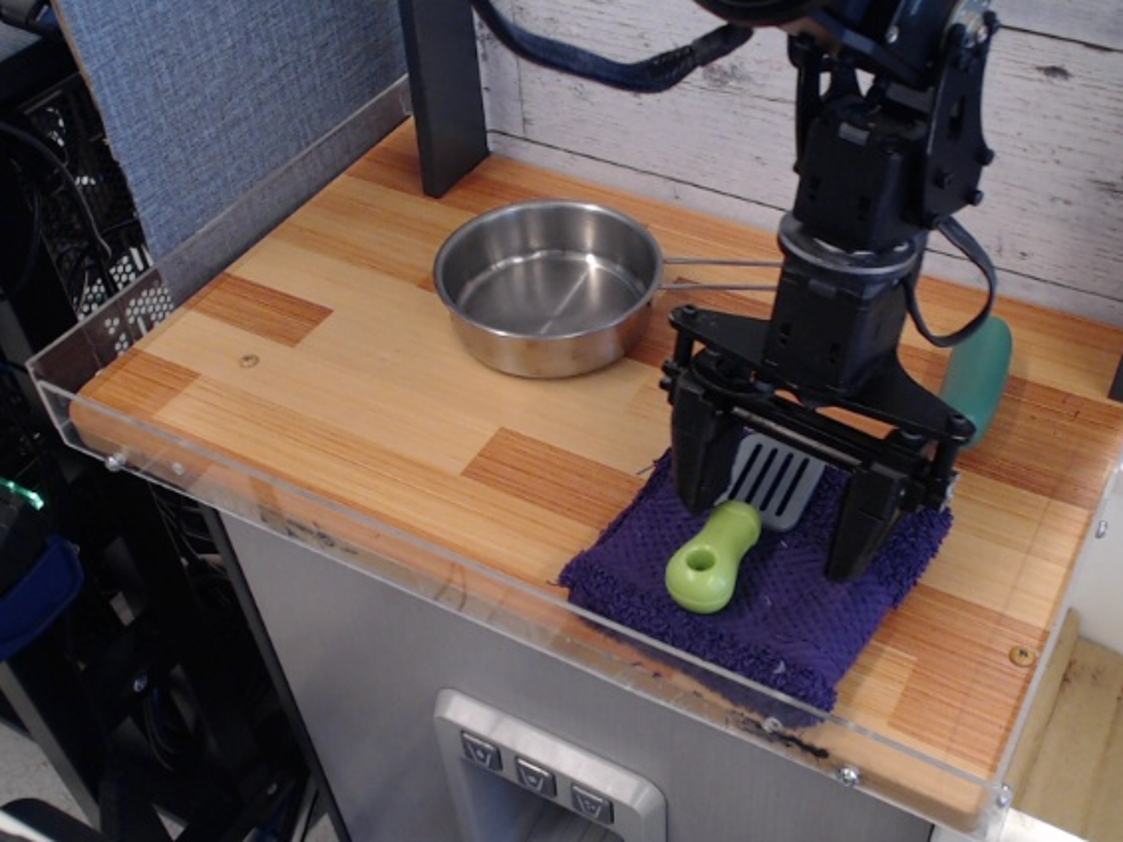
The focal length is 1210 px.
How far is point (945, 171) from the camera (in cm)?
32.3
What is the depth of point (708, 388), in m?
0.384
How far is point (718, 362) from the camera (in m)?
0.388
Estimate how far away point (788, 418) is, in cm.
38.0
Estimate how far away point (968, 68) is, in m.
0.304
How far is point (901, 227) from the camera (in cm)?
33.7
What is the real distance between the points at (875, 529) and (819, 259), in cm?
8.8
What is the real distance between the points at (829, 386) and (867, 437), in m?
0.027
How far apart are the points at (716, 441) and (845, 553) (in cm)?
5.6
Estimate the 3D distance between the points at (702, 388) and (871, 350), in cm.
5.4
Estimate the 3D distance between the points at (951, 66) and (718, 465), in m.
0.159
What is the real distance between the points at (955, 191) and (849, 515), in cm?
10.1
